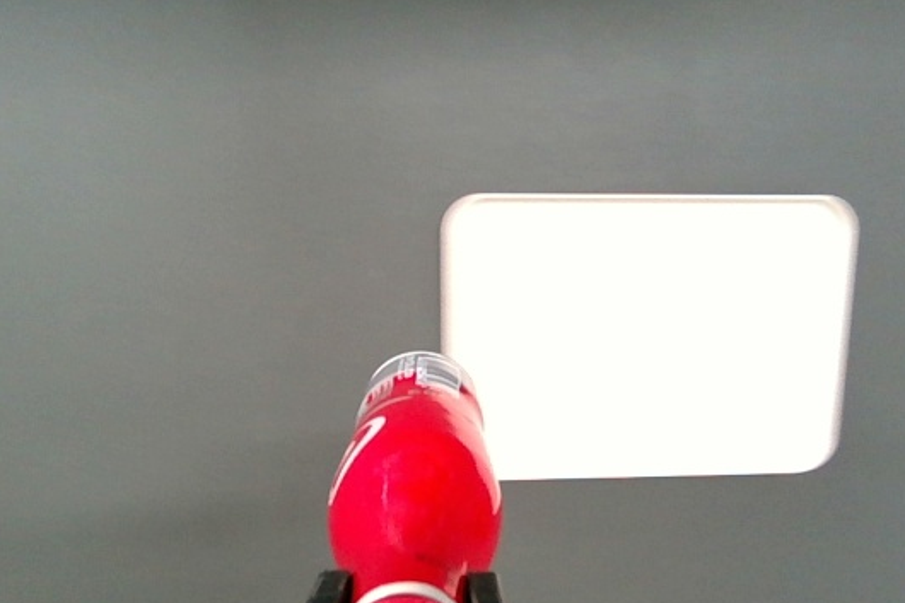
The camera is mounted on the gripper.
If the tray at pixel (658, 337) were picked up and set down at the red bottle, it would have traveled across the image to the left.
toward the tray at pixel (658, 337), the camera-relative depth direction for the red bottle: farther
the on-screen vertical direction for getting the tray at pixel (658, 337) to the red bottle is down
